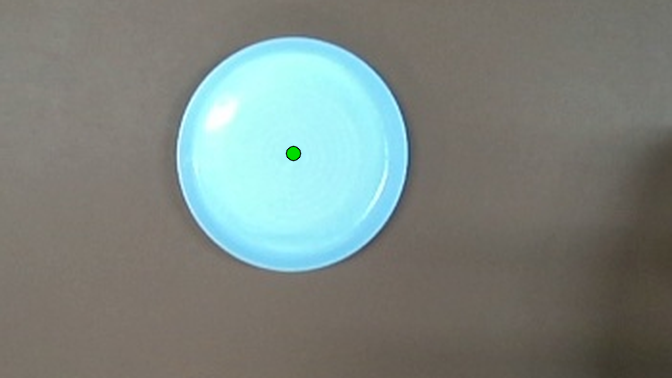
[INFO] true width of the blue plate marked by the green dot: 188 mm
